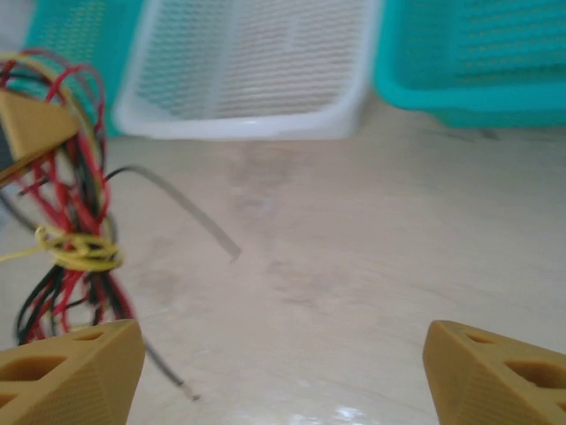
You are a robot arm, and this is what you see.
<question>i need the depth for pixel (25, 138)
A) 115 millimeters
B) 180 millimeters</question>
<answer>B</answer>
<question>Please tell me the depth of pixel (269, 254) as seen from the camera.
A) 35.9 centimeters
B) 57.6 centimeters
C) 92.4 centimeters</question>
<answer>A</answer>
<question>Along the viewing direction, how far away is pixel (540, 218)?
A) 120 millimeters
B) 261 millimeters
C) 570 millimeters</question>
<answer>B</answer>
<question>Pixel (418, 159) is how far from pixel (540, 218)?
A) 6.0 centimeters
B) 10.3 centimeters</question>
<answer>B</answer>
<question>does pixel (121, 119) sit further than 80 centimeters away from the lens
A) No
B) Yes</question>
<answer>A</answer>
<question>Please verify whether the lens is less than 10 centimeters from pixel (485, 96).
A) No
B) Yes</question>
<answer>A</answer>
